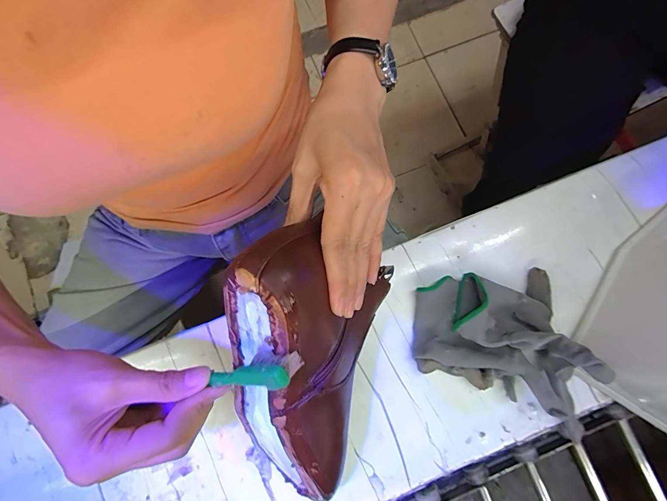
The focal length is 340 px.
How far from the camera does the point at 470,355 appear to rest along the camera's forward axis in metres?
0.332

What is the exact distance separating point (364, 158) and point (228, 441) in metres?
0.315

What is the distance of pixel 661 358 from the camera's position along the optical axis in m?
0.249

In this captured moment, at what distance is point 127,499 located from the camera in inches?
13.29

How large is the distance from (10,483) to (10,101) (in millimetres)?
400

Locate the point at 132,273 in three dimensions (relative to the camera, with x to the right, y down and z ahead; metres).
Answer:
(-0.275, 0.032, 0.464)

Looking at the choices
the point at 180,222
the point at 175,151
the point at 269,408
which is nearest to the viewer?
the point at 175,151

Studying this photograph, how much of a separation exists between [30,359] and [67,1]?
0.201m

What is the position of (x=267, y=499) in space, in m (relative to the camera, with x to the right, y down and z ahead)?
(-0.065, 0.247, 0.337)

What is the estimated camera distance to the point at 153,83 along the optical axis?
168 mm

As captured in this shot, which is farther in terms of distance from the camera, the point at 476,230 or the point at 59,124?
the point at 476,230

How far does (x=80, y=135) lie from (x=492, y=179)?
683mm

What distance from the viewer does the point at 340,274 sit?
0.696ft

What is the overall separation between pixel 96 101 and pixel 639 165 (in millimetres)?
531

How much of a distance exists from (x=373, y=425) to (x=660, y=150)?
45.9cm

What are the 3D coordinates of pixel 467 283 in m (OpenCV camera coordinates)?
(0.141, 0.035, 0.356)

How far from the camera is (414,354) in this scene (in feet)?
1.143

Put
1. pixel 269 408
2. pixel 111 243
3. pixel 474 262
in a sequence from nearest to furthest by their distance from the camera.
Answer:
1. pixel 269 408
2. pixel 474 262
3. pixel 111 243

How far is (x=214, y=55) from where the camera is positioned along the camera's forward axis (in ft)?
0.552

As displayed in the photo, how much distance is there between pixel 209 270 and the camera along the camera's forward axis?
52.9cm

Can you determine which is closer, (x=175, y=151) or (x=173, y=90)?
(x=173, y=90)

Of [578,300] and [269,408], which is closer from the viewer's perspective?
[269,408]

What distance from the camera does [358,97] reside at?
0.234 meters
